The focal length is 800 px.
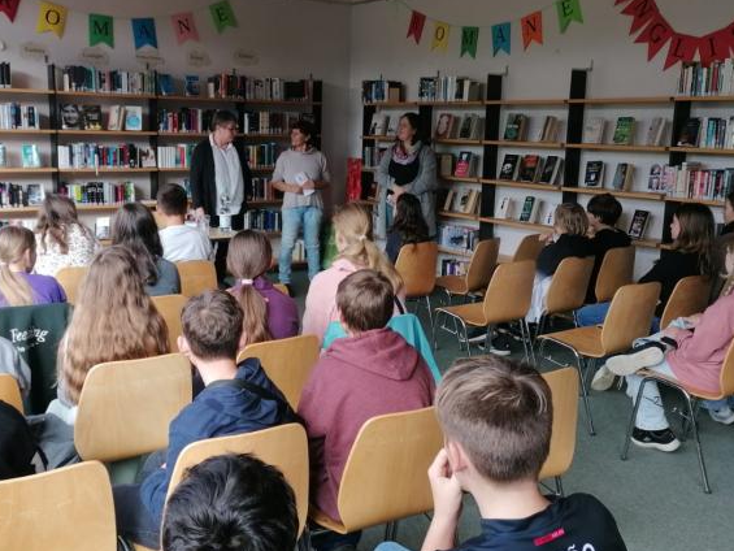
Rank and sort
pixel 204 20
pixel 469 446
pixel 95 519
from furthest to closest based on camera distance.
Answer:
pixel 204 20, pixel 95 519, pixel 469 446

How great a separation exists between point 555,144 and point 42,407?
5303 mm

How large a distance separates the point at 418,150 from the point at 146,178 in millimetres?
2952

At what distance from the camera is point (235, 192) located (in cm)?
765

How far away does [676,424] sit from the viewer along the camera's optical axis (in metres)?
4.72

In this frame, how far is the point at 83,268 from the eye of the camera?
14.9 ft

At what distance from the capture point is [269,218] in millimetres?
9482

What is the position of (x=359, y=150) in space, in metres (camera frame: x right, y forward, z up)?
(-0.10, 10.00, 1.56)

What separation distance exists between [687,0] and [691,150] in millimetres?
1218

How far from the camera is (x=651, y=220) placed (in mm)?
6885

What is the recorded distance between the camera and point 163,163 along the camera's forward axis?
27.8 feet

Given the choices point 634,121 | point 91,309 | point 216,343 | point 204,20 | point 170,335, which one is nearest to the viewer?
point 216,343

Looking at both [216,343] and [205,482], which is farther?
[216,343]

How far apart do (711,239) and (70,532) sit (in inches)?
179

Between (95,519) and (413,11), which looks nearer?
(95,519)

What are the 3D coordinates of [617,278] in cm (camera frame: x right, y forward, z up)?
(177, 576, -2)

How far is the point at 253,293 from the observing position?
3387mm

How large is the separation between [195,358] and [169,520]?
1.22m

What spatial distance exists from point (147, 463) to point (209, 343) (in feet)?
1.97

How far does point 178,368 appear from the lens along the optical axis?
2.80 m

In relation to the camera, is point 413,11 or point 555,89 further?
point 413,11

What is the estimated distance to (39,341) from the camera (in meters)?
3.39

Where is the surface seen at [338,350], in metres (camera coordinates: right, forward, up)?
(-0.09, 2.58, -0.24)
